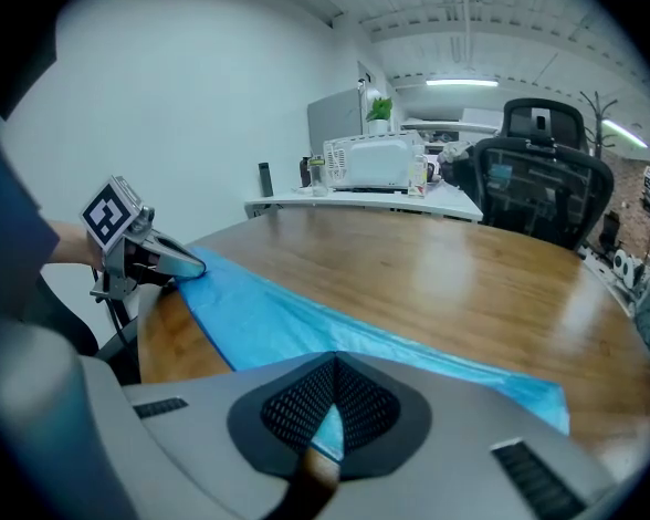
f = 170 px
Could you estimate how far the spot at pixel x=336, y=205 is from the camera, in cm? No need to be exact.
61 cm.
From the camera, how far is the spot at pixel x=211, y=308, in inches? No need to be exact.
7 in.
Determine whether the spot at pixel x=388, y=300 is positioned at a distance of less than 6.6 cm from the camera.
No.
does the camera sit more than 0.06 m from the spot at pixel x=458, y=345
Yes.
